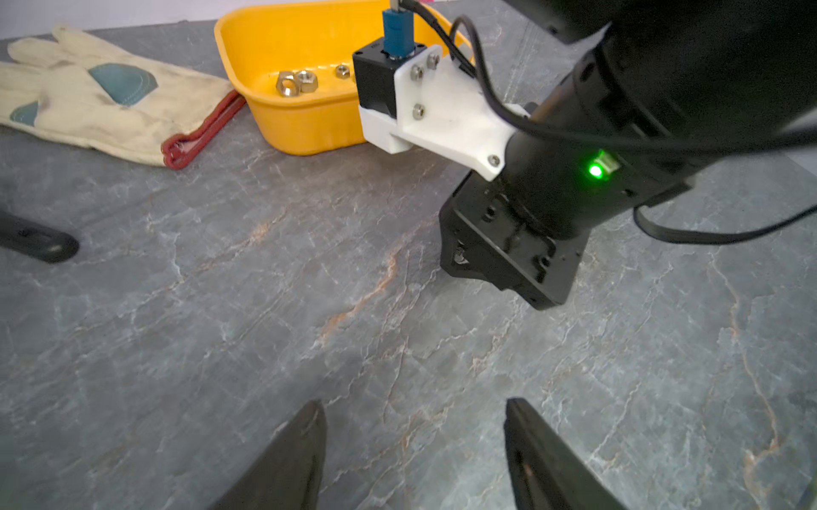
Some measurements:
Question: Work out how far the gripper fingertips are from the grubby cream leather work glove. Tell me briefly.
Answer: Close to 401 mm.

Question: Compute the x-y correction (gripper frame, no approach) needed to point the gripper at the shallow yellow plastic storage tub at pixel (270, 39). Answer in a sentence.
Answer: The gripper should go 158 mm to the left and 141 mm up.

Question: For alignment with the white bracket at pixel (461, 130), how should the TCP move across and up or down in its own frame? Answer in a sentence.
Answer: In the end effector's frame, pointing the fingers straight at the white bracket at pixel (461, 130) calls for a shift of 26 mm to the right and 73 mm up.

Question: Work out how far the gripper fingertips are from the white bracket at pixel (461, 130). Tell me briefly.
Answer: Close to 125 mm.

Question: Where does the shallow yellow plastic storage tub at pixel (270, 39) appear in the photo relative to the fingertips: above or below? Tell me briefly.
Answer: The shallow yellow plastic storage tub at pixel (270, 39) appears above the fingertips in the photo.

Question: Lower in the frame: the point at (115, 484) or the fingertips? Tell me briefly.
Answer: In the frame, the point at (115, 484) appears lower than the fingertips.

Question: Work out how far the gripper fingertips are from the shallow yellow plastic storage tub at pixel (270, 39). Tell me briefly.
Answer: Close to 387 mm.

